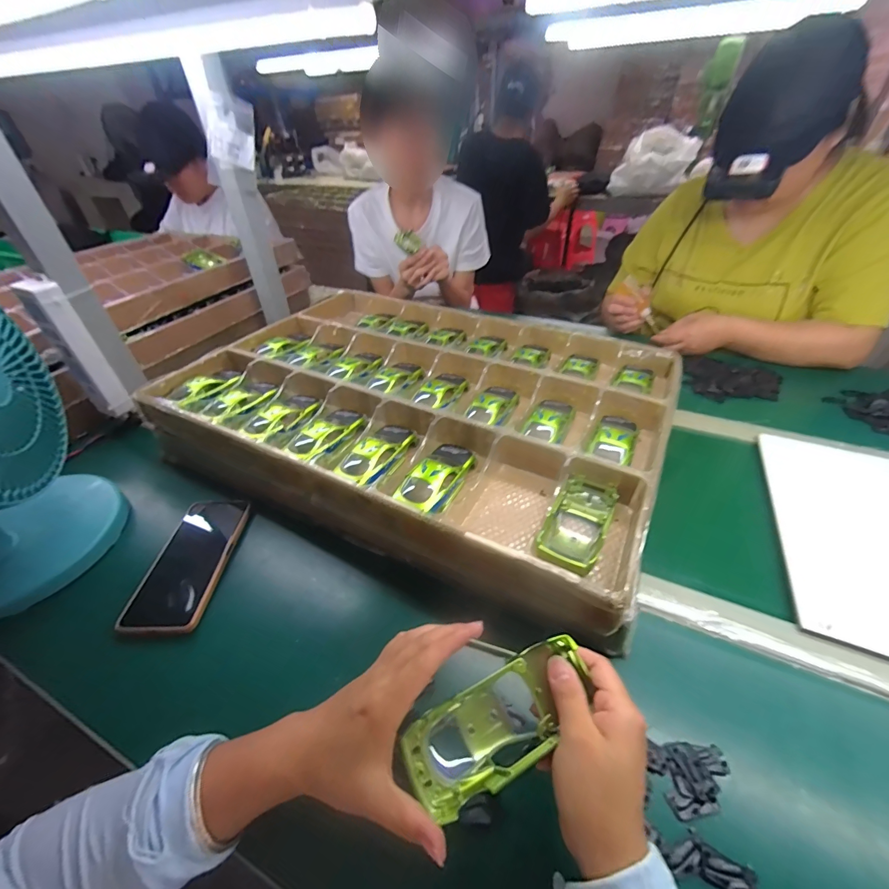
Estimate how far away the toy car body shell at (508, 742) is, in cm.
26.6
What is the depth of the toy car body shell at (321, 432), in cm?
50.2
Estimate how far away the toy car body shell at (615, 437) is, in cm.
48.1
